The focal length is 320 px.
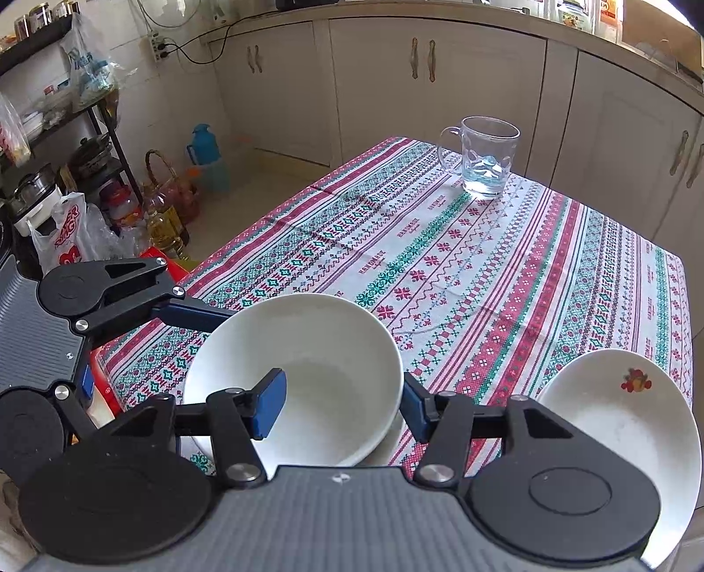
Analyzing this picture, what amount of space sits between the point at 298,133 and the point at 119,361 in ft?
4.500

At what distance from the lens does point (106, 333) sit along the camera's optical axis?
0.453ft

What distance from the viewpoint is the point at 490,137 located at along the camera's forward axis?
32.7 centimetres

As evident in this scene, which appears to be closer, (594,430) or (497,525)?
(497,525)

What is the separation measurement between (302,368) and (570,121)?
3.102 feet

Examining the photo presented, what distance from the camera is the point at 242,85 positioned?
133.6 centimetres

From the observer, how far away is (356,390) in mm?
158

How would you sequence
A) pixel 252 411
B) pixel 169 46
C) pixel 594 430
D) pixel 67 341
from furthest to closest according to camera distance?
1. pixel 169 46
2. pixel 594 430
3. pixel 67 341
4. pixel 252 411

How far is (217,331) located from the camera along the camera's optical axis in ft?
0.517

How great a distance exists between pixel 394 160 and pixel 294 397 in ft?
1.434

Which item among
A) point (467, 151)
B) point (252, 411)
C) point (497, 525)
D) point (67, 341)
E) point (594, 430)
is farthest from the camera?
point (467, 151)

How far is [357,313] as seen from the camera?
162mm

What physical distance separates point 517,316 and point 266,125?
5.212 feet

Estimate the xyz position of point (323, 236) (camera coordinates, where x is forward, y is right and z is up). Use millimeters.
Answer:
(376, -20, 77)

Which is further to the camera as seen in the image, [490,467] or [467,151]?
[467,151]

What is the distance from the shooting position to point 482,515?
0.143ft

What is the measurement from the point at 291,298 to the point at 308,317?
0.045ft

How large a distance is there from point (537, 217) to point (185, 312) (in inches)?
16.55

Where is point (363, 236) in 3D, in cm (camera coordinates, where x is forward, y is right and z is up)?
(37.1, 2.6, 7.5)

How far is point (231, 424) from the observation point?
3.01 inches

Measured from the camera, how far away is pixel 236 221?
1.387 metres

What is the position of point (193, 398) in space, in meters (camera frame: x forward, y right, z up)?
(0.137, -0.069, -0.045)
